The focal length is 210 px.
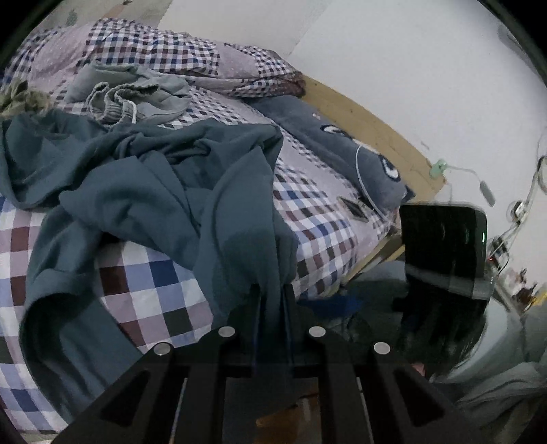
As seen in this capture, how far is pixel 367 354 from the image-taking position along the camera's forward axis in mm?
69

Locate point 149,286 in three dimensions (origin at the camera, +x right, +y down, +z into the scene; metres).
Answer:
(-0.105, 0.044, 0.161)

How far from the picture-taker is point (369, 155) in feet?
2.569

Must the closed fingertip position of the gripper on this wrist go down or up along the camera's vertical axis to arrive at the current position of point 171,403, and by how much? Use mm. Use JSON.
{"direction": "down", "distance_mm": 24}

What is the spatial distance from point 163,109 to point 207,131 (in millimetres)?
291

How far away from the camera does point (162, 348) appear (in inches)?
2.63

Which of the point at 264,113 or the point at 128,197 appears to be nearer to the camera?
the point at 128,197

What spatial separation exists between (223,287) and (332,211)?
0.405 m

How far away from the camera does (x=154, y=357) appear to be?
62 mm

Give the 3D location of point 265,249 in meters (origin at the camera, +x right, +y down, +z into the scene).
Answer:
(-0.002, 0.008, 0.126)

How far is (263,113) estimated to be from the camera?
107.0cm

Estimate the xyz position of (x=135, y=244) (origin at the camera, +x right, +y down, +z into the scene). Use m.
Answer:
(-0.125, 0.007, 0.168)

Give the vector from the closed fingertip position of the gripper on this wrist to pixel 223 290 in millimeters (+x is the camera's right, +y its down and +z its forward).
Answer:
(-30, 1, 6)

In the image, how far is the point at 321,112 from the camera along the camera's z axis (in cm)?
117.5

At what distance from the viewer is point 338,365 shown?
6.2 cm

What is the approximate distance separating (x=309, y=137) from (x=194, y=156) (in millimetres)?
863

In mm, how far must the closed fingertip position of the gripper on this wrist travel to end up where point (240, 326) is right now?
46

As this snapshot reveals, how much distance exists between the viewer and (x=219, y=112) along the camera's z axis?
2.072 feet

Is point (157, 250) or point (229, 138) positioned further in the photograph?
point (229, 138)

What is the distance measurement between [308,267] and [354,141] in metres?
0.787

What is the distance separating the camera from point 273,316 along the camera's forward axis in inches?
4.27

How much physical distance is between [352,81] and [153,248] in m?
1.474

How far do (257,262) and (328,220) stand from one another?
339 mm

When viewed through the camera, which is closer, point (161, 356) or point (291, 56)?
point (161, 356)

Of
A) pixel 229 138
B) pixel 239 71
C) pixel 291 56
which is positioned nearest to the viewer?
pixel 229 138

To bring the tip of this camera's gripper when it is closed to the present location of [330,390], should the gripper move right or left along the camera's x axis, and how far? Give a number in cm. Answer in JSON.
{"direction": "right", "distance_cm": 1.9}

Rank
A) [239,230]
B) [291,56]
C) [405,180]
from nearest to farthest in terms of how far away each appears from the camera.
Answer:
[239,230], [405,180], [291,56]
